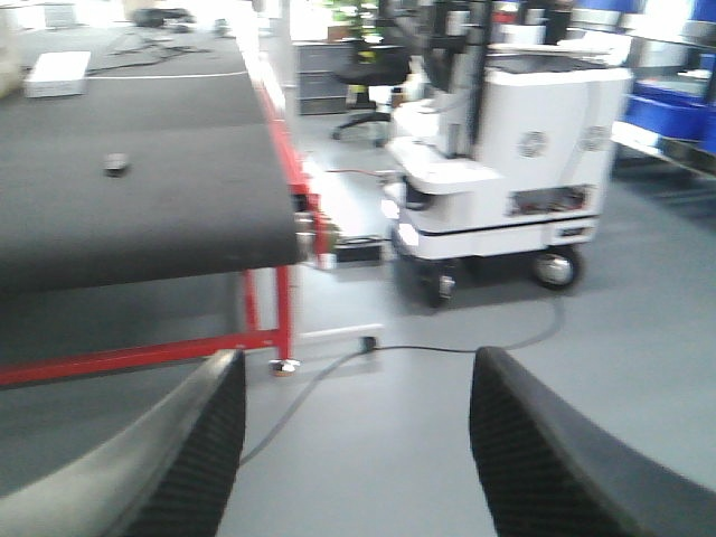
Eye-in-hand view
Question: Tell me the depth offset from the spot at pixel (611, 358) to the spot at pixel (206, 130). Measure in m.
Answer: -0.51m

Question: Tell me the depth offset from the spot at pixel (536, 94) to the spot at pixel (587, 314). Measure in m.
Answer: 0.30m

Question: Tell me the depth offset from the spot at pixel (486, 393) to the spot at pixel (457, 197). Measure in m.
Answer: 1.81m

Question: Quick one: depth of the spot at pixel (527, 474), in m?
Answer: 0.09m

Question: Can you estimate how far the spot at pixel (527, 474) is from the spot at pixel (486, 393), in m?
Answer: 0.02m

